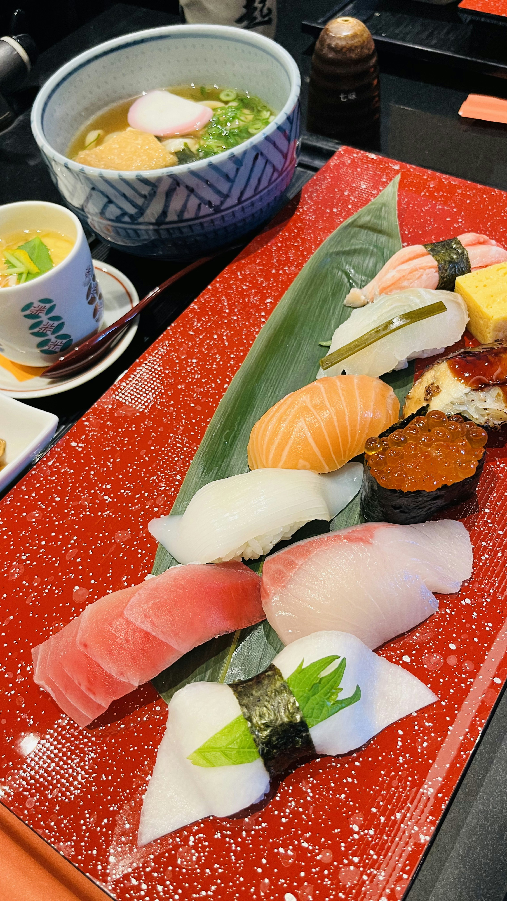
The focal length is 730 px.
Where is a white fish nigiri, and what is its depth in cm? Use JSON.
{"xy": [252, 778], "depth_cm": 23.4}
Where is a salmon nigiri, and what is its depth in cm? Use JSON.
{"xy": [322, 424], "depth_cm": 28.9}
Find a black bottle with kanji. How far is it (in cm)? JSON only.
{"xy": [345, 85], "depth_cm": 42.5}
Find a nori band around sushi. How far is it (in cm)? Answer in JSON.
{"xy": [411, 500], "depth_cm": 26.9}
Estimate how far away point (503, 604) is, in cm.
26.8
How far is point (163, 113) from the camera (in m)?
0.400
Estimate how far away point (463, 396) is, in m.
0.290
